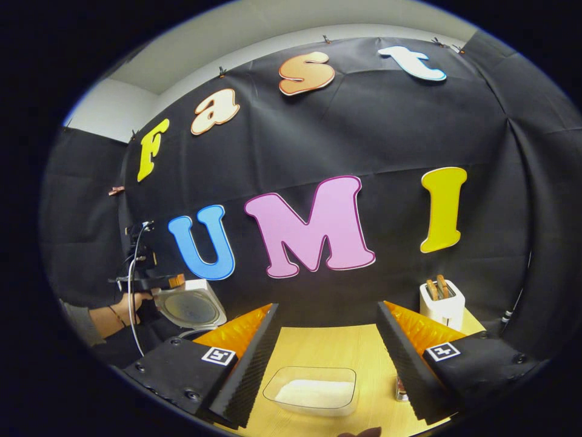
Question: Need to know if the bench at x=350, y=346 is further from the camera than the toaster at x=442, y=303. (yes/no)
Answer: yes

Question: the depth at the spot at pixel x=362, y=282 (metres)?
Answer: ~0.580 metres

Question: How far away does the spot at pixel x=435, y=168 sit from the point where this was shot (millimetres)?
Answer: ~426 millimetres

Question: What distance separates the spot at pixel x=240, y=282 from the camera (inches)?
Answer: ~26.9 inches

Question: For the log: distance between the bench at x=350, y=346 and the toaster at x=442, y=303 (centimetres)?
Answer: ~36.3 centimetres

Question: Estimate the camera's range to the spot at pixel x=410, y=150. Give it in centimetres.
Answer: ~44.1 centimetres

